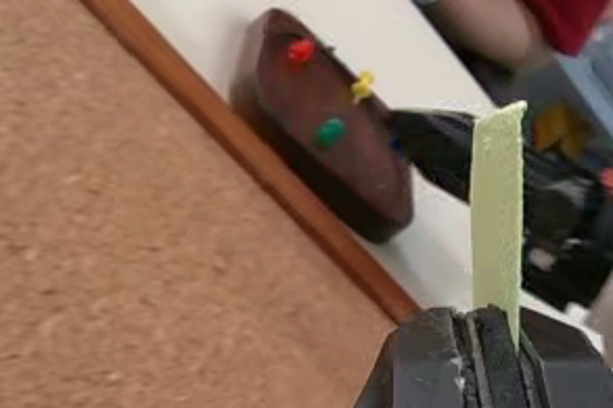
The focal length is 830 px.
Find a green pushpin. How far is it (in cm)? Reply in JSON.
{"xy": [327, 137], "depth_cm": 31.9}
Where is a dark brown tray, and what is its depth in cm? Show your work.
Pixel: (360, 174)
Edges: (247, 41), (411, 214)
Apparent size = sqrt((411 - 247)^2 + (214 - 41)^2) = 238 px
Physical size ≈ 9.6 cm
Distance = focal length * physical size / apparent size = 830 * 9.6 / 238 = 33.5 cm
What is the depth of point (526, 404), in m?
0.073
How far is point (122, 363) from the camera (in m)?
0.177
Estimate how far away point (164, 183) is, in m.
0.224
